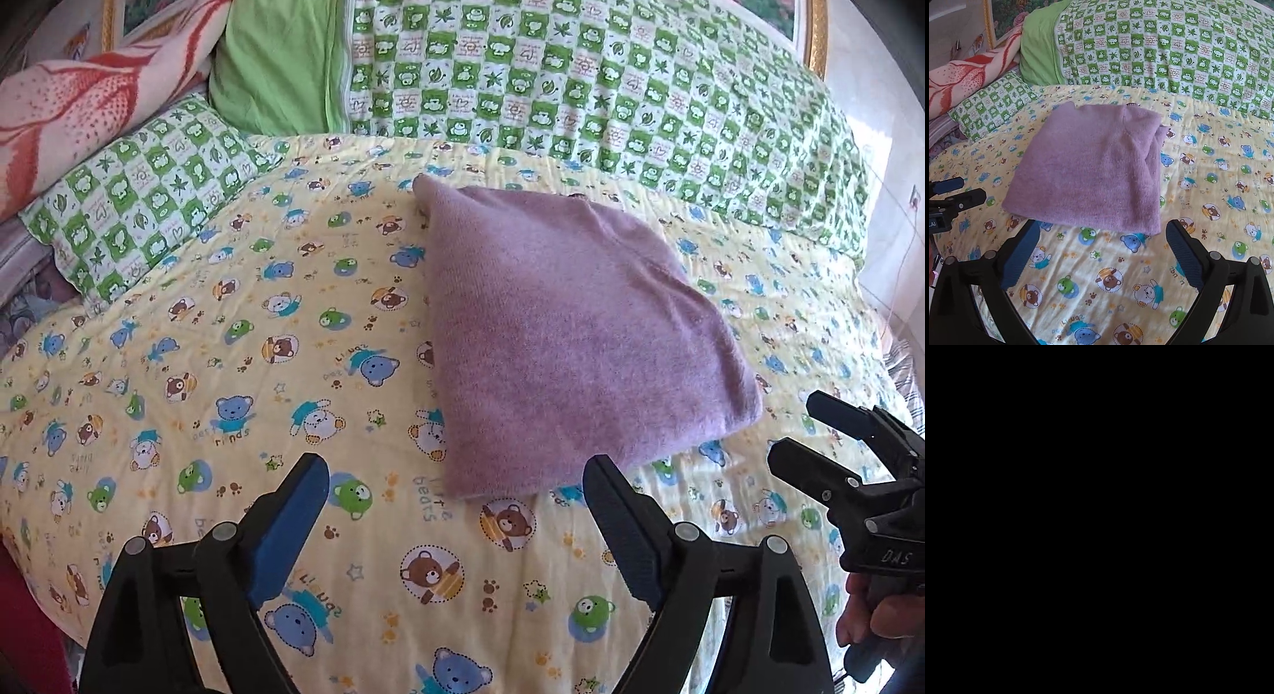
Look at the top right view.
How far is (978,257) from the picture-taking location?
174mm

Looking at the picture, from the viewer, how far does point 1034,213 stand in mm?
196

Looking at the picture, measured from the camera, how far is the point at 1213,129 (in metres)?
0.30

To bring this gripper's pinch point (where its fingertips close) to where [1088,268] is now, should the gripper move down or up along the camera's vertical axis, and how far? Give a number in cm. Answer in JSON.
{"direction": "down", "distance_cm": 7.2}

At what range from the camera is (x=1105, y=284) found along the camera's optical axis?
0.15 meters

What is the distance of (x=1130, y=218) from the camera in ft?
0.55

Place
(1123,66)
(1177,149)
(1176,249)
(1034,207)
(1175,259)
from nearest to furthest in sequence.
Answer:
1. (1176,249)
2. (1175,259)
3. (1034,207)
4. (1177,149)
5. (1123,66)

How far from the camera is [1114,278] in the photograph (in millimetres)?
155

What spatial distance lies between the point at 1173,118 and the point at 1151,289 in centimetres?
34.9

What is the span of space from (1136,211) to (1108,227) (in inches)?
1.42

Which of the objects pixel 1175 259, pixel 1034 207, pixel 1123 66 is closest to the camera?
pixel 1175 259

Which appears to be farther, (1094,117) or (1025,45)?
(1025,45)

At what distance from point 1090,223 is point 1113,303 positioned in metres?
0.10

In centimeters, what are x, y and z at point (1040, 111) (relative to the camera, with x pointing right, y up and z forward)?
(-20.1, 20.0, 48.6)

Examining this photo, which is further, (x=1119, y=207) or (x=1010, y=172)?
(x=1010, y=172)

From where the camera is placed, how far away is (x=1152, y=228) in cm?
16.0

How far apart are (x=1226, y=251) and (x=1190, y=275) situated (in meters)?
0.13

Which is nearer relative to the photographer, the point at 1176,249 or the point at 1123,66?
the point at 1176,249

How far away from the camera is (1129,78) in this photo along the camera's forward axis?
460 millimetres

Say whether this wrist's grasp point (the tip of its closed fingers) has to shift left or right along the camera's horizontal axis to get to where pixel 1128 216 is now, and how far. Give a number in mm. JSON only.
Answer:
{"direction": "right", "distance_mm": 27}

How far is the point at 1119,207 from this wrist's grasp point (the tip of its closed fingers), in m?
0.05

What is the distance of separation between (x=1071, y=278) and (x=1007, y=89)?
2.153 ft

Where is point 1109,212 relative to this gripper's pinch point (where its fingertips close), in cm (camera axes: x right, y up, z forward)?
(0.7, -0.5, 4.7)

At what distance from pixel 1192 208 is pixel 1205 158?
12.6 centimetres

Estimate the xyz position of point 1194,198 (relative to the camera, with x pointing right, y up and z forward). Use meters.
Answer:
(0.139, -0.039, 0.216)

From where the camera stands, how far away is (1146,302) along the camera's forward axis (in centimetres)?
12.3

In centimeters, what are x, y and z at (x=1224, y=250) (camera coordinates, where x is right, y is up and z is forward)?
(14.9, -9.4, 13.9)
